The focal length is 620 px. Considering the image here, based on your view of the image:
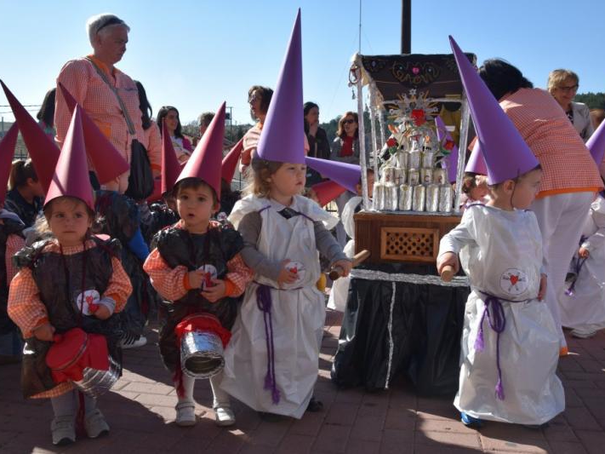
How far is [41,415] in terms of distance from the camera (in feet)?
10.7

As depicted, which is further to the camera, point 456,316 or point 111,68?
point 111,68

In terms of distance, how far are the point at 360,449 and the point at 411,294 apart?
3.34ft

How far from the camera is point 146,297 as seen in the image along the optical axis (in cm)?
443

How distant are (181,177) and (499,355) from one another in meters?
1.80

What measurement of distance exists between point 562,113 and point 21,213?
145 inches

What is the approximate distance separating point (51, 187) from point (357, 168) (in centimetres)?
211

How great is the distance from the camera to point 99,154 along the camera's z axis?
12.2 ft

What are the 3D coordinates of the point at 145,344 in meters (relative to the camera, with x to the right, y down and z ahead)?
(-1.16, 0.87, 4.62)

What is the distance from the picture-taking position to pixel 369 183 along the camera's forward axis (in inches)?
193

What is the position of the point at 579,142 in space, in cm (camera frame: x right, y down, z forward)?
(181, -55, 409)

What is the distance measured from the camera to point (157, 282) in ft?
9.90

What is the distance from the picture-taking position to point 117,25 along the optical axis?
179 inches

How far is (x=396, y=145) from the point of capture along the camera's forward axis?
13.1ft

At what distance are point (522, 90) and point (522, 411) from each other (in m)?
2.12

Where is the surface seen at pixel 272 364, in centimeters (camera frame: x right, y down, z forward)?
(-15, 69, 316)

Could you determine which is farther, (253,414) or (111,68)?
(111,68)

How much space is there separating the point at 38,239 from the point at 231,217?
110 centimetres

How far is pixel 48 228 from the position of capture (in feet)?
10.1

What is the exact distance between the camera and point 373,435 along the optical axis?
3.04 meters
